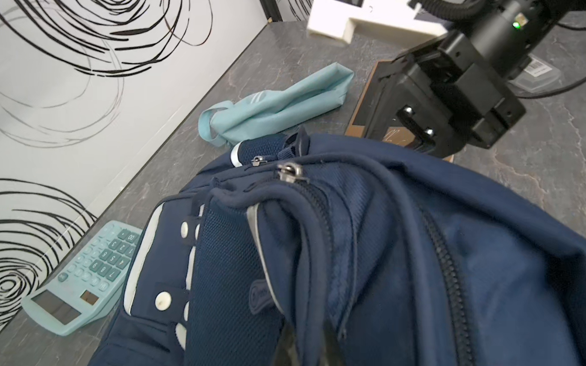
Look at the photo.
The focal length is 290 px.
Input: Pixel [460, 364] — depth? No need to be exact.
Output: About 8 centimeters from the camera.
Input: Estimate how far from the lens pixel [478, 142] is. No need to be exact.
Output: The depth is 17 centimeters.
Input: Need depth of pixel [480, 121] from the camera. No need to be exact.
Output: 16 centimeters.
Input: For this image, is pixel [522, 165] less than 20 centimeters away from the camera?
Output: nope
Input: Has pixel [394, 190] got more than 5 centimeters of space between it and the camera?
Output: yep
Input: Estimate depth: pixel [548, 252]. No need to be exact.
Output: Around 10 centimeters.
